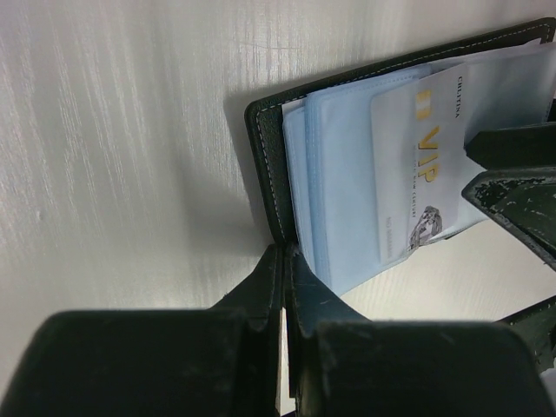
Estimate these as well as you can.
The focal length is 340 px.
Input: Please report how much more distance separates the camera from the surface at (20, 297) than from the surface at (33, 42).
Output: around 2.6 cm
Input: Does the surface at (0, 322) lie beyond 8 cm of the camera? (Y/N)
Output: Y
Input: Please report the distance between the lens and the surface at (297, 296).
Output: around 8.7 cm
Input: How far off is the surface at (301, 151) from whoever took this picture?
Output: around 12.6 cm
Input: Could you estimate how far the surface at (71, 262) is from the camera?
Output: around 11.6 cm
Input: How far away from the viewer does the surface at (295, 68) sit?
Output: around 12.1 cm
